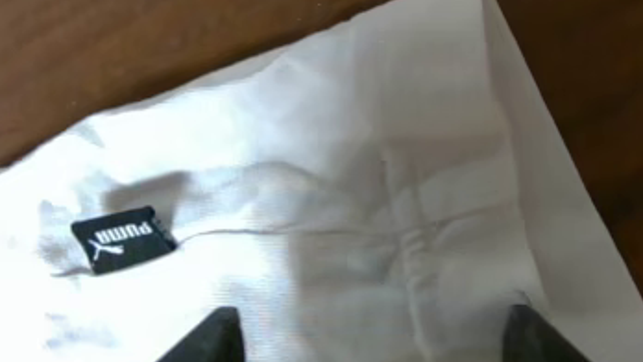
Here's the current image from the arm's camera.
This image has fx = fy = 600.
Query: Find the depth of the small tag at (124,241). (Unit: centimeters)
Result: 11.8 cm
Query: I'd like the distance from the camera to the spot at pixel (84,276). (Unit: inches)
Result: 5.0 in
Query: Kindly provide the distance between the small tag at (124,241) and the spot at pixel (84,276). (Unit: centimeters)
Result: 1.6 cm
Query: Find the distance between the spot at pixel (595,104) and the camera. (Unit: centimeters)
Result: 10.2 cm
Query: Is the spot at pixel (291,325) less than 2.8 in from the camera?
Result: no
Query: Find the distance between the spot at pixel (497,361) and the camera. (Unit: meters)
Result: 0.101 m
